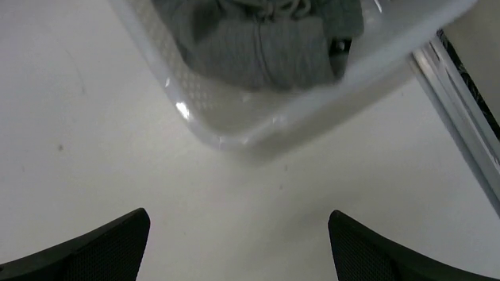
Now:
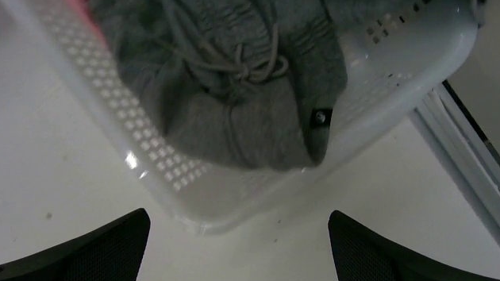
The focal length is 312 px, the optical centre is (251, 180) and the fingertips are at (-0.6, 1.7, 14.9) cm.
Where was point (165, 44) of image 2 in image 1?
out of view
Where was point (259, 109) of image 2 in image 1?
[287, 24]
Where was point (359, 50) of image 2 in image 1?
[375, 6]
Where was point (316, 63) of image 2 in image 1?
[335, 12]
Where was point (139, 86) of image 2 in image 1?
[170, 8]
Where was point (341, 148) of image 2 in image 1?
[357, 75]
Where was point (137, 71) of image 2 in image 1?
out of view
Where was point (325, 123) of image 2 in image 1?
[344, 50]
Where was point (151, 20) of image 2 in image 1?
out of view
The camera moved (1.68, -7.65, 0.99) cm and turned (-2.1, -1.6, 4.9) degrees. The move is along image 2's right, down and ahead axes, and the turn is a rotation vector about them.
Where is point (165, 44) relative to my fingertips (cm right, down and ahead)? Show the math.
Same point in image 1: out of view, so can't triangulate
Depth by eye ≈ 26.3 cm
Right of the camera = (x − centre x) × depth ÷ focal length = (165 − 251) × 26.3 ÷ 312 = -7.2 cm
Down from the camera = (y − centre y) × depth ÷ focal length = (44 − 180) × 26.3 ÷ 312 = -11.5 cm
Offset = (right, down, depth) − fingertips = (-7.2, -11.5, 26.3) − (-0.6, 1.7, 14.9) = (-6.6, -13.2, 11.4) cm
If I closed now, would that point be between the fingertips? no
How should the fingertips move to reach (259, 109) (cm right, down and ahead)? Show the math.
Same point in image 1: (287, 24)
Lens distortion: small
Corrected for the turn = (287, 24) rotated by (2.1, 1.6, -4.9) degrees = (282, 6)
Disparity in y = 6 − 109 = -103 px
Pixels from centre = 6 − 180 = -174 px
Depth = (focal length × move down − pixels from centre × move ahead) ÷ disparity = (312 × (-7.65) − (-174) × 0.99) ÷ (-103) = (-2386.8 − (-172.26)) ÷ (-103) = -2214.54 ÷ (-103) = 21.5 cm
Right of the camera = (x − centre x) × depth ÷ focal length = (259 − 251) × 21.5 ÷ 312 = 0.6 cm
Down from the camera = (y − centre y) × depth ÷ focal length = (109 − 180) × 21.5 ÷ 312 = -4.9 cm
Offset = (right, down, depth) − fingertips = (0.6, -4.9, 21.5) − (-0.6, 1.7, 14.9) = (1.2, -6.6, 6.6) cm
If I closed now, would that point be between the fingertips? no
